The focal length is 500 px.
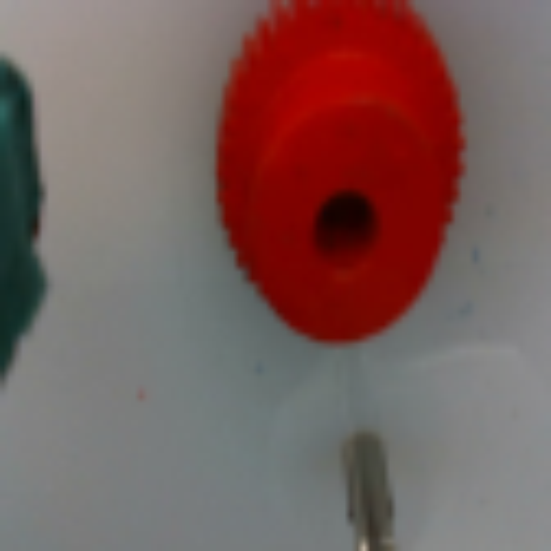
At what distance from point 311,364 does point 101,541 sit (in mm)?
199

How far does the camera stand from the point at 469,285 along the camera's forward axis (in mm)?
231

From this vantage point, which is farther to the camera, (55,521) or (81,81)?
(55,521)

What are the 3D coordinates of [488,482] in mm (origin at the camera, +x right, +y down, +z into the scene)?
(129, 126, 278)

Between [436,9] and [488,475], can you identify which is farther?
[488,475]

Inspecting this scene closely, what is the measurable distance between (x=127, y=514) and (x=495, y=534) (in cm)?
24.0

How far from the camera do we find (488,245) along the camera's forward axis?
22.4 cm

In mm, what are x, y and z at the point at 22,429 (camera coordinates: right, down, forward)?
(-150, 90, 266)

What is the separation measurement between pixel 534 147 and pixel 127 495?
29.1 centimetres

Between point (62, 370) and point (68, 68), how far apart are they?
15.0 cm

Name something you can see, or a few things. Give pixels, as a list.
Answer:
- red gear (291,147)

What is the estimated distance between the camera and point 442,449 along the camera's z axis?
0.269 meters

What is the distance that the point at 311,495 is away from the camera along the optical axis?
0.272 m

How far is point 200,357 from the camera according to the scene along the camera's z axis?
0.240 m

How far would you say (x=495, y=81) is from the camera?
0.641 ft

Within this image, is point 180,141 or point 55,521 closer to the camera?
point 180,141

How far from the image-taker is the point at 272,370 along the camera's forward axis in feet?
0.792

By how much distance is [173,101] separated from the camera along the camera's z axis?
19.3cm
